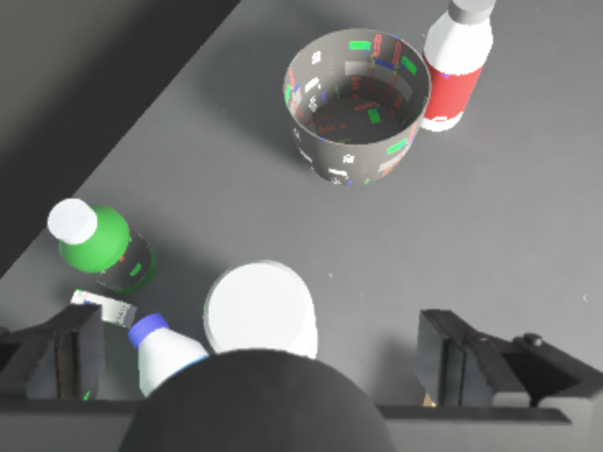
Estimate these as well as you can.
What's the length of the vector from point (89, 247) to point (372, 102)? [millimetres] 297
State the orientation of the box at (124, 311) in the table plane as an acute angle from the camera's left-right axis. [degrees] 14
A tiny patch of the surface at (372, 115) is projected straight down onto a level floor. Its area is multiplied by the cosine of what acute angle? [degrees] 0
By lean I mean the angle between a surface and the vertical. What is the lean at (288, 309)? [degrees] 90
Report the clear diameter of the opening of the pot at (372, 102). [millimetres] 114
